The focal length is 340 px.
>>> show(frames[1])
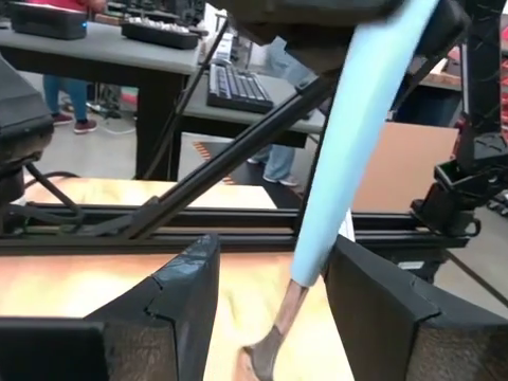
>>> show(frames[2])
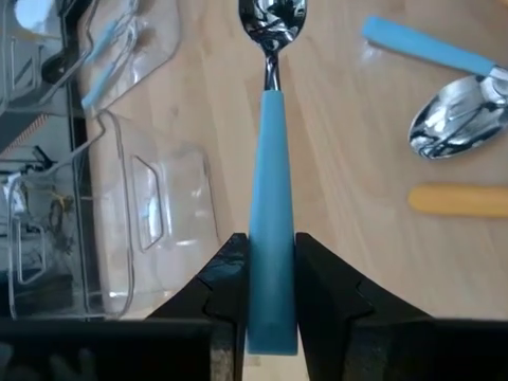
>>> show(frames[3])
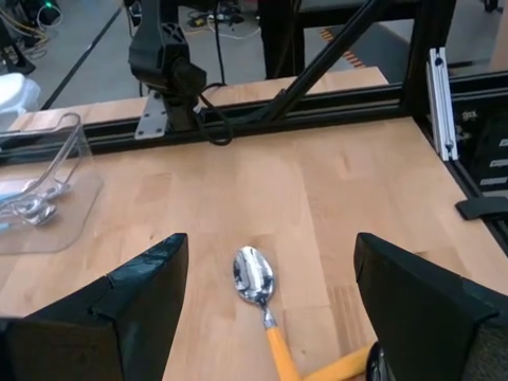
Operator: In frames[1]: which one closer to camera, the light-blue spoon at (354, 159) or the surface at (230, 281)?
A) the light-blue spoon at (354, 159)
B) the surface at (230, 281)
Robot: A)
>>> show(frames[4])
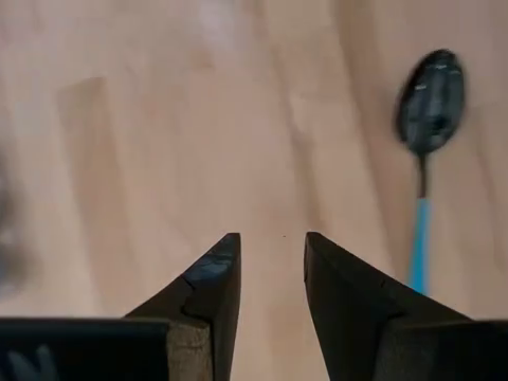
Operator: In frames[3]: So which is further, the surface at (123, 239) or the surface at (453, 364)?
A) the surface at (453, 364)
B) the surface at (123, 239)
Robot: B)
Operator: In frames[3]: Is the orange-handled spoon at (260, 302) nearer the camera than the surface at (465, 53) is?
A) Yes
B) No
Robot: A)
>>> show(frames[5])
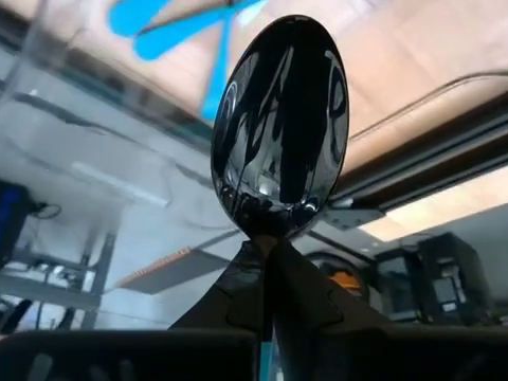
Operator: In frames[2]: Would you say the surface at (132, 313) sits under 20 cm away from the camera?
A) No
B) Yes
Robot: A)
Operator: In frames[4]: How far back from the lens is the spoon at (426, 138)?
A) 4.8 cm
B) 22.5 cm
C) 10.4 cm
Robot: B)
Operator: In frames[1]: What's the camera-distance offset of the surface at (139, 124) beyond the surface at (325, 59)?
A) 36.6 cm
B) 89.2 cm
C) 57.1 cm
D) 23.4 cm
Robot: C)
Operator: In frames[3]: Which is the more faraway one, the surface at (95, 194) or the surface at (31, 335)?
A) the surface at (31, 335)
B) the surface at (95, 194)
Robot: B)
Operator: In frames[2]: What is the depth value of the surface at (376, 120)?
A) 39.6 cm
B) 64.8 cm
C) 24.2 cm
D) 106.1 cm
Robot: C)
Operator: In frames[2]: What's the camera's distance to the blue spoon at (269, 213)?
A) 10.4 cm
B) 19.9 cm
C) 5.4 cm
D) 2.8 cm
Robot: A)
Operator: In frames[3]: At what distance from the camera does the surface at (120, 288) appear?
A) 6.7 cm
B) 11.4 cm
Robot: A)
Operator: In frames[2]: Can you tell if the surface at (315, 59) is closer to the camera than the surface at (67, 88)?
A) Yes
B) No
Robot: A)
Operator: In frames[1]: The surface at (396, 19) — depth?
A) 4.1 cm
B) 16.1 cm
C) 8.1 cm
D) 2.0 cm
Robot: C)
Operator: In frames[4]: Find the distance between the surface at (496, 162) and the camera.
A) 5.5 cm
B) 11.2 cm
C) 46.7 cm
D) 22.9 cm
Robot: D)
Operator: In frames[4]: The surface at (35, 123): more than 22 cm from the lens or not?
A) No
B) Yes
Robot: B)
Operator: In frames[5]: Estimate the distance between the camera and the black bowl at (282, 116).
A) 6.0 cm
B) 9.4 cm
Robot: B)
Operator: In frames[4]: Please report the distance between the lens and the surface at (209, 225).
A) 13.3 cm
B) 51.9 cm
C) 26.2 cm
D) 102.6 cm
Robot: C)
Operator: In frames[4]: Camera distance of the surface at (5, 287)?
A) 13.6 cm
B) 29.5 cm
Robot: B)
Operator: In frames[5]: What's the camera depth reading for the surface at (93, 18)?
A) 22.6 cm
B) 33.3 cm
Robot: A)
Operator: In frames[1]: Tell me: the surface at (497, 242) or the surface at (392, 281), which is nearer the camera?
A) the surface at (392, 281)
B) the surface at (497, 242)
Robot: A)
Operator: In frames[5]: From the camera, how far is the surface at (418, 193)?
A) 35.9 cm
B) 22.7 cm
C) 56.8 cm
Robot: A)
